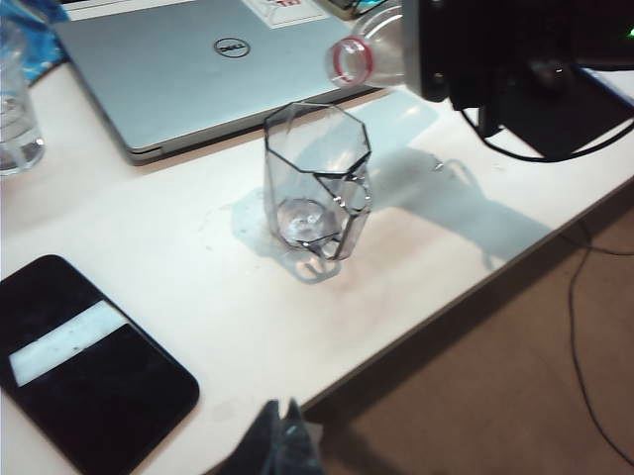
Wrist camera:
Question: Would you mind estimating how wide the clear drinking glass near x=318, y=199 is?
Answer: Around 78 mm, I'd say.

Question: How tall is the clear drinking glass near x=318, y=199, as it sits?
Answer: Its top is 103 mm up.

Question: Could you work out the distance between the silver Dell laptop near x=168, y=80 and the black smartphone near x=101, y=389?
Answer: Close to 316 mm.

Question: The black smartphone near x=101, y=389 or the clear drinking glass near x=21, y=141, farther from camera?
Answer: The clear drinking glass, I'd say.

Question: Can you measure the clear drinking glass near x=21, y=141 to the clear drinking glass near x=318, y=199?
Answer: It comes to 260 mm.

